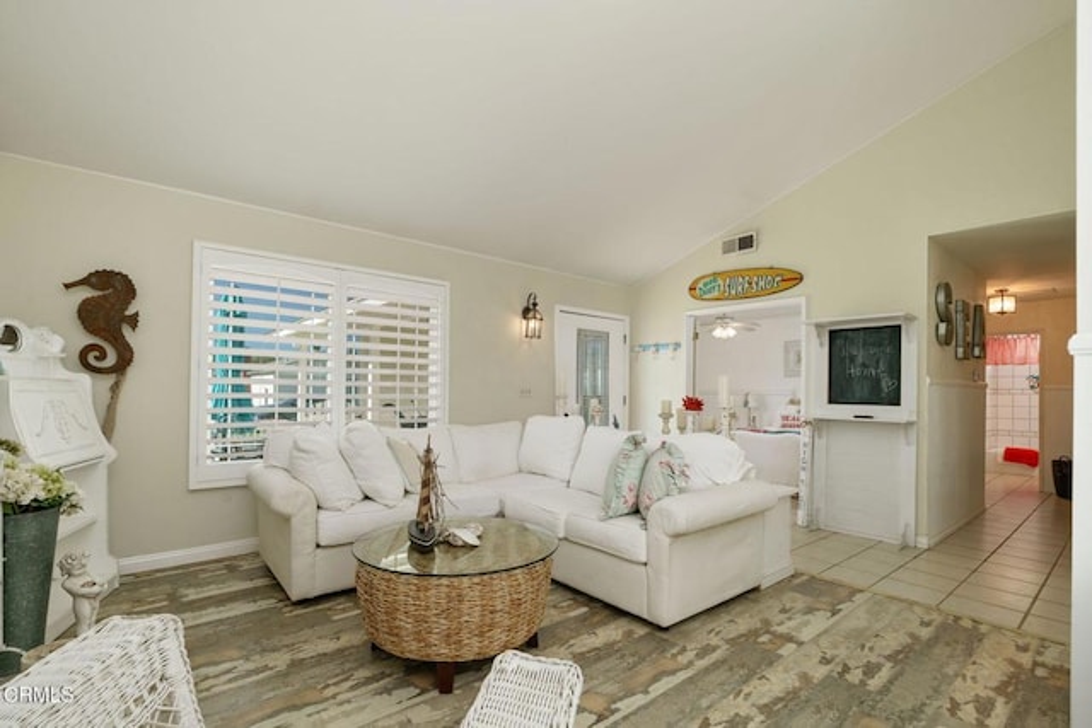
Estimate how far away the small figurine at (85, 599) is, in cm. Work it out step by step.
Edges: (69, 552), (91, 628)
Actual size ≈ 29.6 cm
Size in pixels = sqrt((91 - 69)^2 + (628 - 552)^2) = 79 px
Focal length ≈ 550 px
Distance = focal length * actual size / size in pixels = 550 * 29.6 / 79 = 206.1 cm
